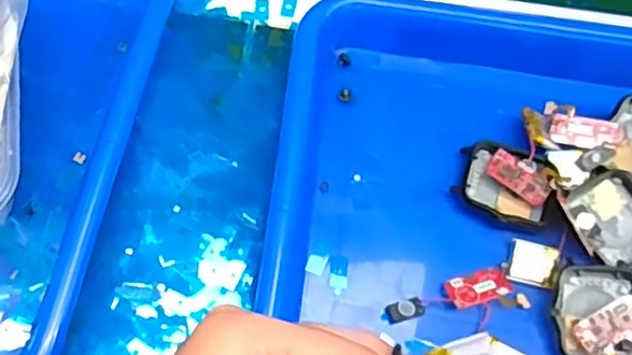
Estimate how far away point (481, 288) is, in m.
0.281
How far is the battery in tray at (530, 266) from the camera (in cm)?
28.7
